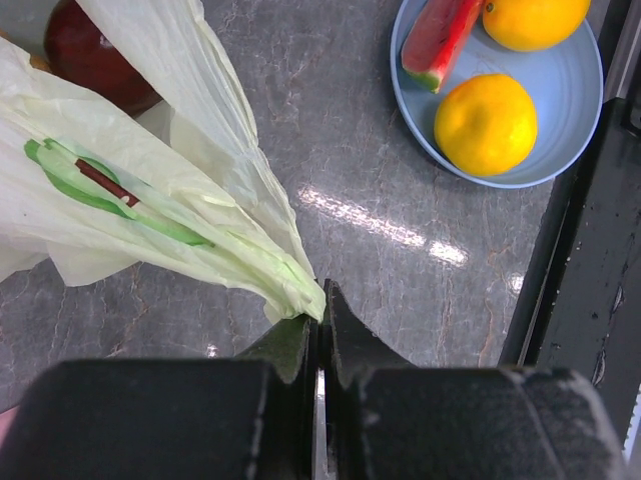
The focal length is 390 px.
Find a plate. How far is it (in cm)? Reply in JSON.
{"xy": [562, 75], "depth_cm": 35.6}
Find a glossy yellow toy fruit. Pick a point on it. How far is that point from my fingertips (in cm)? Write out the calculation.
Where the fingertips would meet: pixel (321, 290), depth ≈ 14.9 cm
Glossy yellow toy fruit: pixel (486, 119), depth ≈ 27.1 cm
Forward = object depth - fingertip depth = 27.1 - 14.9 = 12.2 cm
Right of the fingertips ≈ 11.3 cm
Down from the fingertips ≈ -10.4 cm
Total distance = sqrt(forward^2 + right^2 + down^2) = sqrt(12.2^2 + 11.3^2 + (-10.4)^2) = 19.6 cm
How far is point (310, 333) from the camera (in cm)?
9.8
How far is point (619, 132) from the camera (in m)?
0.38
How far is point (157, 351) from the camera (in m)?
0.28
